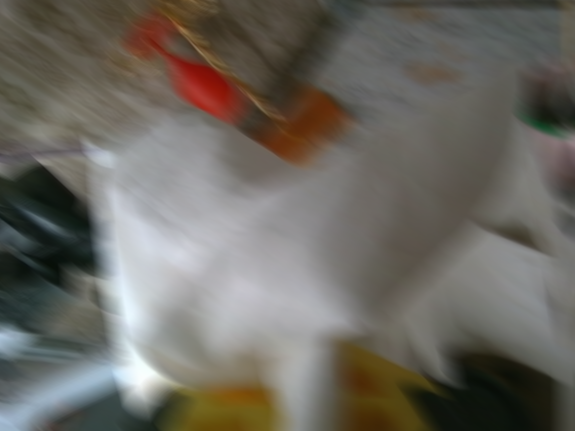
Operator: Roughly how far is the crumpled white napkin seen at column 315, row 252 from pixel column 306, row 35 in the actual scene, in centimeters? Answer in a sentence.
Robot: Pixel column 306, row 35 lies at a distance from the crumpled white napkin seen at column 315, row 252 of about 90.1 centimetres.
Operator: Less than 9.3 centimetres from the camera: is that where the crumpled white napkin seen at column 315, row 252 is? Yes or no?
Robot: Yes.
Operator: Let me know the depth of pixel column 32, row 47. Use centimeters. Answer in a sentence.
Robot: The depth of pixel column 32, row 47 is 55.1 centimetres.
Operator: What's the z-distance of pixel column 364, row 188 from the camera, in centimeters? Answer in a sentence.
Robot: From the lens, pixel column 364, row 188 is about 6.5 centimetres away.
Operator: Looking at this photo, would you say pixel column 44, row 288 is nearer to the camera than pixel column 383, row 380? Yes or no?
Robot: No.
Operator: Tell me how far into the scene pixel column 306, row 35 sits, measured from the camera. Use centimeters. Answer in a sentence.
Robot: From the viewpoint of this photo, pixel column 306, row 35 is 84.6 centimetres away.
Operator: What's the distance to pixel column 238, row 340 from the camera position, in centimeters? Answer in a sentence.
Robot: The camera is separated from pixel column 238, row 340 by 6.4 centimetres.
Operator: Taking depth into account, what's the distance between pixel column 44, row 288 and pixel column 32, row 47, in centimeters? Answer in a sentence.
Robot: The distance from pixel column 44, row 288 to pixel column 32, row 47 is 43.0 centimetres.
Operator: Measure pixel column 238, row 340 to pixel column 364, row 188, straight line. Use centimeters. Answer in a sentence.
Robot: A string stretched from pixel column 238, row 340 to pixel column 364, row 188 would measure 3.6 centimetres.
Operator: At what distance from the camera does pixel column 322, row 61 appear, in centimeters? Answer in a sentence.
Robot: Pixel column 322, row 61 lies at roughly 79.1 centimetres from the camera.
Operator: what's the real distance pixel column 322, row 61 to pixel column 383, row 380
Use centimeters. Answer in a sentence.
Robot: Pixel column 322, row 61 and pixel column 383, row 380 sit about 82.0 centimetres from each other.
